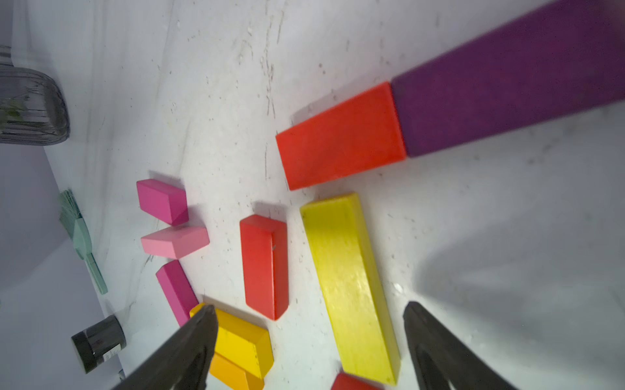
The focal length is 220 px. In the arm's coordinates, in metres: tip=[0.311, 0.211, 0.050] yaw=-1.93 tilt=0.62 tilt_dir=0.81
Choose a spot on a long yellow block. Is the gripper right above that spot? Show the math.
Long yellow block: pixel (335, 226)
Going straight down, the gripper lands at: (333, 287)
Error right in the picture ≈ 0.000 m
Error up in the picture ≈ 0.031 m
Picture right, in the arm's axes = (cos(yaw), sin(yaw)) = (cos(-1.93), sin(-1.93)) = (-0.352, -0.936)
Picture up, in the arm's axes = (-sin(yaw), cos(yaw)) = (0.936, -0.352)
Move = error right · picture right + error up · picture up = 0.000 · (-0.352, -0.936) + 0.031 · (0.936, -0.352) = (0.029, -0.011) m
Goal = tip + move = (0.311, 0.211) + (0.029, -0.011) = (0.340, 0.200) m
Length of the move = √(0.029² + (-0.011)²) = 0.031 m
Lined up (within 0.02 m)? 0.031 ≥ 0.02, so no
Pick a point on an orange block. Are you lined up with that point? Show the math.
Orange block: pixel (350, 140)
Going straight down, the gripper lands at: (333, 287)
Error right in the picture ≈ 0.006 m
Error up in the picture ≈ 0.069 m
Picture right, in the arm's axes = (cos(yaw), sin(yaw)) = (cos(-1.93), sin(-1.93)) = (-0.352, -0.936)
Picture up, in the arm's axes = (-sin(yaw), cos(yaw)) = (0.936, -0.352)
Move = error right · picture right + error up · picture up = 0.006 · (-0.352, -0.936) + 0.069 · (0.936, -0.352) = (0.062, -0.030) m
Goal = tip + move = (0.311, 0.211) + (0.062, -0.030) = (0.373, 0.181) m
Length of the move = √(0.062² + (-0.030)²) = 0.069 m
Lined up (within 0.02 m)? 0.069 ≥ 0.02, so no
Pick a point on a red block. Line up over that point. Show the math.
Red block: pixel (263, 232)
Going straight down, the gripper lands at: (333, 287)
Error right in the picture ≈ -0.046 m
Error up in the picture ≈ 0.018 m
Picture right, in the arm's axes = (cos(yaw), sin(yaw)) = (cos(-1.93), sin(-1.93)) = (-0.352, -0.936)
Picture up, in the arm's axes = (-sin(yaw), cos(yaw)) = (0.936, -0.352)
Move = error right · picture right + error up · picture up = -0.046 · (-0.352, -0.936) + 0.018 · (0.936, -0.352) = (0.033, 0.037) m
Goal = tip + move = (0.311, 0.211) + (0.033, 0.037) = (0.344, 0.248) m
Length of the move = √(0.033² + 0.037²) = 0.050 m
Lined up before moving (within 0.02 m)? 0.050 ≥ 0.02, so no
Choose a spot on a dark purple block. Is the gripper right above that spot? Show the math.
Dark purple block: pixel (543, 69)
Going straight down, the gripper lands at: (333, 287)
Error right in the picture ≈ 0.061 m
Error up in the picture ≈ 0.087 m
Picture right, in the arm's axes = (cos(yaw), sin(yaw)) = (cos(-1.93), sin(-1.93)) = (-0.352, -0.936)
Picture up, in the arm's axes = (-sin(yaw), cos(yaw)) = (0.936, -0.352)
Move = error right · picture right + error up · picture up = 0.061 · (-0.352, -0.936) + 0.087 · (0.936, -0.352) = (0.060, -0.088) m
Goal = tip + move = (0.311, 0.211) + (0.060, -0.088) = (0.371, 0.123) m
Length of the move = √(0.060² + (-0.088)²) = 0.107 m
Lined up (within 0.02 m)? 0.107 ≥ 0.02, so no
